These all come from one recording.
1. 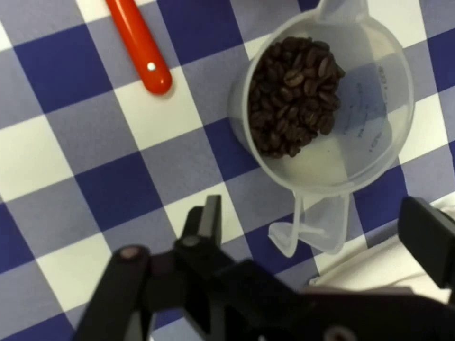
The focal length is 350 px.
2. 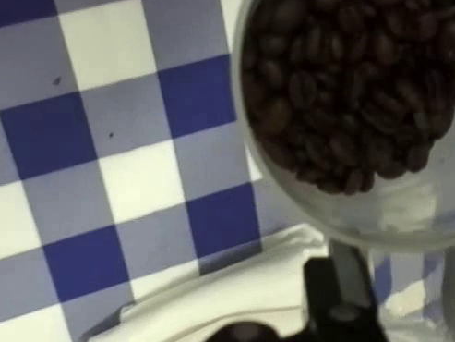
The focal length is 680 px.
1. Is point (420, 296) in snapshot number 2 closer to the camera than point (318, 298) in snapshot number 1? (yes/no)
No.
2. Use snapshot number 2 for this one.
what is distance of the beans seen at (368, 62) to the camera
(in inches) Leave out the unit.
7.4
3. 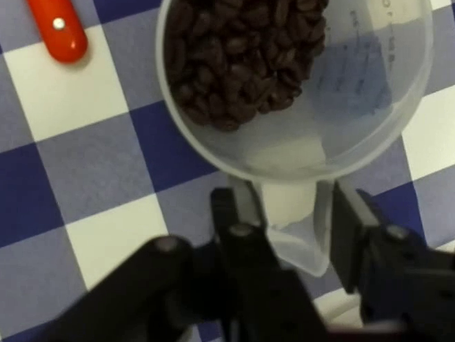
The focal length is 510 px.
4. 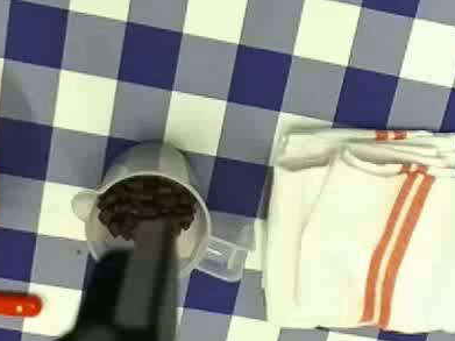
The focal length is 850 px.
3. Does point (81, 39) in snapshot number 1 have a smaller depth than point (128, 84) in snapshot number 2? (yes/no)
Yes.
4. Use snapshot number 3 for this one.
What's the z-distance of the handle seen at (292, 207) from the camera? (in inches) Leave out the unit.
10.4
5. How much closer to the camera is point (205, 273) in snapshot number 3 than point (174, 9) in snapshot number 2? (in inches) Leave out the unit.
10.1
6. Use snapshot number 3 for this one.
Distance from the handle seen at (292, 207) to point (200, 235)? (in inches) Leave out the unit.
2.0
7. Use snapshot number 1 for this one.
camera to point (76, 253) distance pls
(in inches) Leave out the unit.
9.4
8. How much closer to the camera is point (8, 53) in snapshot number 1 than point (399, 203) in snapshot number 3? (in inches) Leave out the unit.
2.5
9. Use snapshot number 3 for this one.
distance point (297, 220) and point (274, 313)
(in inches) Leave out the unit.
6.9
